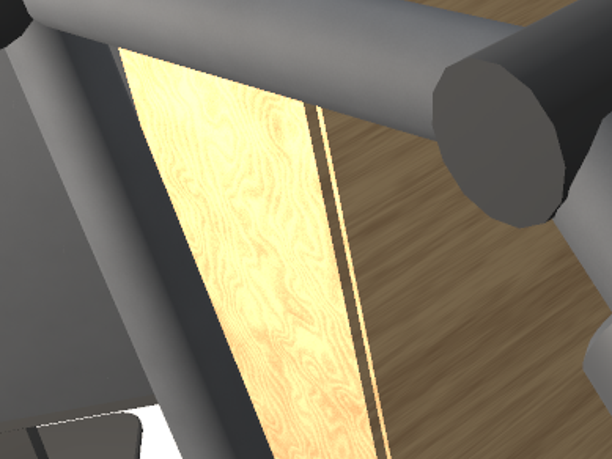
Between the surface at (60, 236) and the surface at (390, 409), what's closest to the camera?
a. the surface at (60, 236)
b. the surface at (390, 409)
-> b. the surface at (390, 409)
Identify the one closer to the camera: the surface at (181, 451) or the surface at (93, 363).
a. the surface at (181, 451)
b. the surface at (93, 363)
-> a. the surface at (181, 451)
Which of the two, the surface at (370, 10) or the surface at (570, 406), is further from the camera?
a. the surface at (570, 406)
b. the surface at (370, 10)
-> a. the surface at (570, 406)
